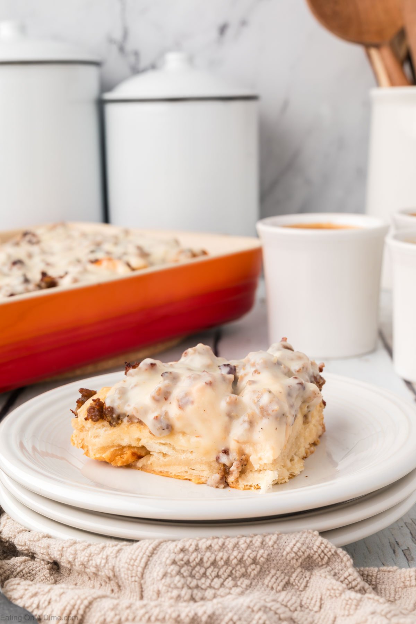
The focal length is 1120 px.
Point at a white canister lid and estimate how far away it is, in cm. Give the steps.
Pixel: (176, 84)
Edges: (103, 94), (254, 93)
Apparent size = sqrt((254 - 103)^2 + (94 - 93)^2) = 151 px
True size ≈ 12.2 cm
Distance from the camera = focal length * true size / apparent size = 1120 * 12.2 / 151 = 90.5 cm
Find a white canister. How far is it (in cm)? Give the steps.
Pixel: (181, 151)
Edges: (149, 71), (215, 231)
Apparent size = sqrt((215 - 149)^2 + (231 - 71)^2) = 173 px
True size ≈ 14.2 cm
Distance from the camera = focal length * true size / apparent size = 1120 * 14.2 / 173 = 91.9 cm
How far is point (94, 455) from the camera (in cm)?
57.8
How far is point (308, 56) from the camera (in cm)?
99.1
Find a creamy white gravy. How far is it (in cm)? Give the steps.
Pixel: (221, 400)
Edges: (105, 402), (320, 398)
Apparent size = sqrt((320 - 105)^2 + (402 - 398)^2) = 215 px
True size ≈ 10.8 cm
Distance from the camera = focal length * true size / apparent size = 1120 * 10.8 / 215 = 56.3 cm
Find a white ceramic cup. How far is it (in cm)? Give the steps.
Pixel: (323, 281)
Edges: (315, 213), (333, 356)
Apparent size = sqrt((333 - 315)^2 + (356 - 213)^2) = 144 px
True size ≈ 9.6 cm
Distance from the camera = focal length * true size / apparent size = 1120 * 9.6 / 144 = 74.7 cm
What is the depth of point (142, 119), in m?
0.91
